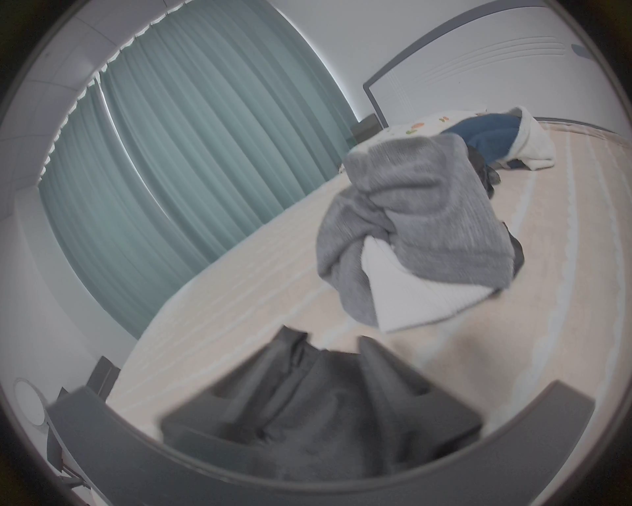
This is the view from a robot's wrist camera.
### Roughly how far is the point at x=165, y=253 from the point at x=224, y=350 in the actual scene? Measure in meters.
Estimated: 1.482 m.

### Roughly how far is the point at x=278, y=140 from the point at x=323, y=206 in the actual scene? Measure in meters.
Estimated: 0.907 m.

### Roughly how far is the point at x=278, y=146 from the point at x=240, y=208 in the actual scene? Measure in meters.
Estimated: 0.550 m.

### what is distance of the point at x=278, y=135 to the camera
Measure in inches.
Around 43.2 in.

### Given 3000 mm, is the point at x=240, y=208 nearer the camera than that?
Yes.

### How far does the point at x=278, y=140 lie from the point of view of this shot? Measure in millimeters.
That's 1112 mm.

